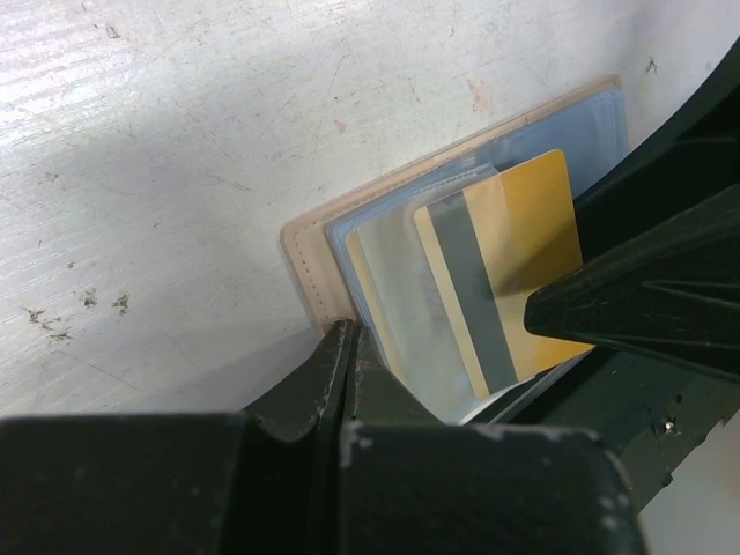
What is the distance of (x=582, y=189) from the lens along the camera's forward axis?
19.4cm

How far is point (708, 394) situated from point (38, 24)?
38.7cm

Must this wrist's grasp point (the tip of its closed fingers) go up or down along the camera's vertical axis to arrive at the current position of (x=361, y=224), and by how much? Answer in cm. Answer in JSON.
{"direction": "up", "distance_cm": 3.6}

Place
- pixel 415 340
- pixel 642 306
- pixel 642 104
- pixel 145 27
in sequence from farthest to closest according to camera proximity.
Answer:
pixel 642 104 → pixel 415 340 → pixel 642 306 → pixel 145 27

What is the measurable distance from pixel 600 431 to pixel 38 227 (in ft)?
0.881

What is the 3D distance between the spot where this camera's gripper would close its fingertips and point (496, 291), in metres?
0.055

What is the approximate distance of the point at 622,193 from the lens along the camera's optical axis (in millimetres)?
152

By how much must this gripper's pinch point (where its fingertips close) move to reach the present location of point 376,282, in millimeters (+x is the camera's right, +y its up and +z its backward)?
(8, 17, -3)

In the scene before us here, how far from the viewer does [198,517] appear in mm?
30

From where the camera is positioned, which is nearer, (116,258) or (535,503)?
(535,503)

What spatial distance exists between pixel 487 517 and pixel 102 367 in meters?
0.120

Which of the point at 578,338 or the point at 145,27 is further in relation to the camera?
the point at 578,338

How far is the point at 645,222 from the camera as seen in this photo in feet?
0.498

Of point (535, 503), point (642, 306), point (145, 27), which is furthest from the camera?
point (642, 306)

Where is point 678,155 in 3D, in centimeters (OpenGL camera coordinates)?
(9.5, 3.9, -13.8)

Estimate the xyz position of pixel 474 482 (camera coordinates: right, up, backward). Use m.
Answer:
(0.007, -0.013, -0.030)

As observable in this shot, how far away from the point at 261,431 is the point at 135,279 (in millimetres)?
96

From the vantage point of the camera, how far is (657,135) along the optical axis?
0.488 ft

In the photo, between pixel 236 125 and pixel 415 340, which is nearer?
pixel 236 125

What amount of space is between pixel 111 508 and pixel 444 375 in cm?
15.1

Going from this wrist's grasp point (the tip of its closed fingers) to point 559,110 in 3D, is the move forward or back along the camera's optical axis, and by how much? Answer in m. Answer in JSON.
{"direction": "forward", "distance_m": 0.029}

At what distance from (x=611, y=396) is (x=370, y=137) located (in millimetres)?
201

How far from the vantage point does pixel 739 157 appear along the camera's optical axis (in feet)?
0.431

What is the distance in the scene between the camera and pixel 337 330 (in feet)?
0.443

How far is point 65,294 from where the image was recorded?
11.2 cm

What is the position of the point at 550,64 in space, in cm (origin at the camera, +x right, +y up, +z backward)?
(6.9, 8.3, -17.1)

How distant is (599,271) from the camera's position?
0.424ft
